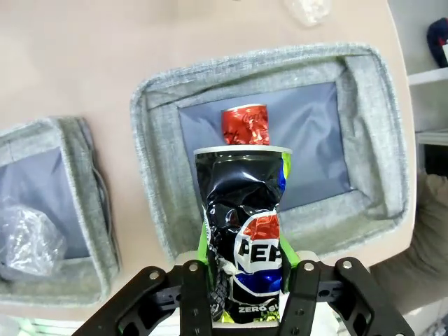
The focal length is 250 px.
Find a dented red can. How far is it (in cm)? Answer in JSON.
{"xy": [245, 125], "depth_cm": 25.8}
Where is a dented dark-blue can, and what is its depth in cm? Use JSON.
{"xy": [241, 227], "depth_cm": 11.0}
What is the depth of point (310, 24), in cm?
29.8
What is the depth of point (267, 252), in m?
0.11
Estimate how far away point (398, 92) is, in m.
0.33
